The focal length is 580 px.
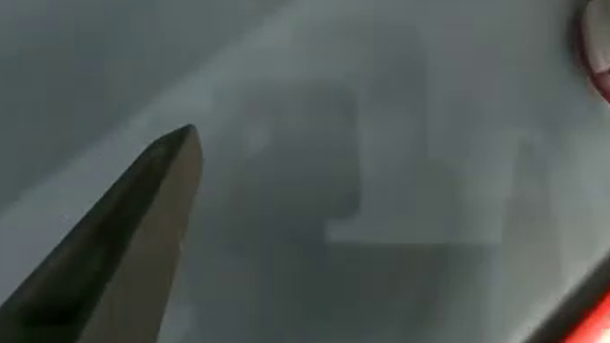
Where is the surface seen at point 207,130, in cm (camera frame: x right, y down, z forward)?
(-3.0, -1.3, 18.8)

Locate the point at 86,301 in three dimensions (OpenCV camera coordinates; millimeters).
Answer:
(-30, 18, 86)

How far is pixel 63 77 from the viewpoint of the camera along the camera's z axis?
198mm

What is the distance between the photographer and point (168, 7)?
0.20m

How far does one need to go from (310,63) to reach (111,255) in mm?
115

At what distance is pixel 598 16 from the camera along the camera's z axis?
0.17 m

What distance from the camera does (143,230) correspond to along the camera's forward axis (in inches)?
3.88

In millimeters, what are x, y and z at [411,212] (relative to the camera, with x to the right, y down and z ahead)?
(33, 13, 174)

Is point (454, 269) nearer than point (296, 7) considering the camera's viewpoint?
Yes

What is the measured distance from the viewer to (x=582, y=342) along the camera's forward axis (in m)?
0.16

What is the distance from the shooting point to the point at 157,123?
190 millimetres

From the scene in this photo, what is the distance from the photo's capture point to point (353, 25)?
0.645 ft

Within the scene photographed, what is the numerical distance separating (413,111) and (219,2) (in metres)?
0.08

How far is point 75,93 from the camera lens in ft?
0.64

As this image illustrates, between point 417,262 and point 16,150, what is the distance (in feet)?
0.42

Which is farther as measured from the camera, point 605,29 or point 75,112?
point 75,112

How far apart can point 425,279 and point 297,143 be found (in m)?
0.06

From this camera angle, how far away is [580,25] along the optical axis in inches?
7.33

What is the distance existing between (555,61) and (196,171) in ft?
0.42

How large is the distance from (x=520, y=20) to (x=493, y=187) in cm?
6.2
